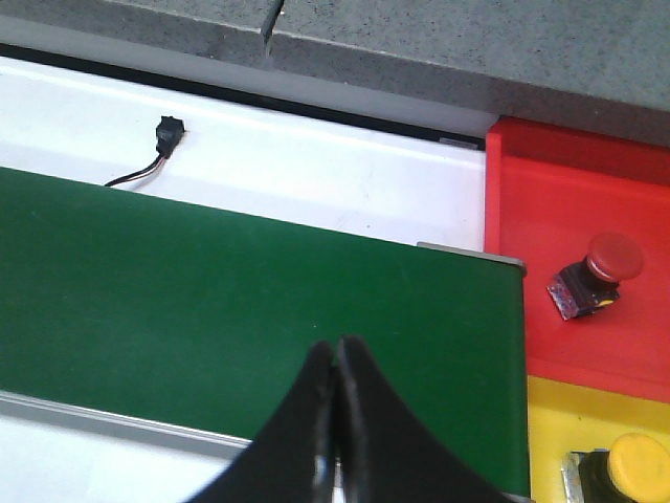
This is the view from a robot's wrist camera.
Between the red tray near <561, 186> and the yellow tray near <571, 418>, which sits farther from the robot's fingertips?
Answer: red tray
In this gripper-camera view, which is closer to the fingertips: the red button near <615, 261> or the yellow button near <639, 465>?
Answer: yellow button
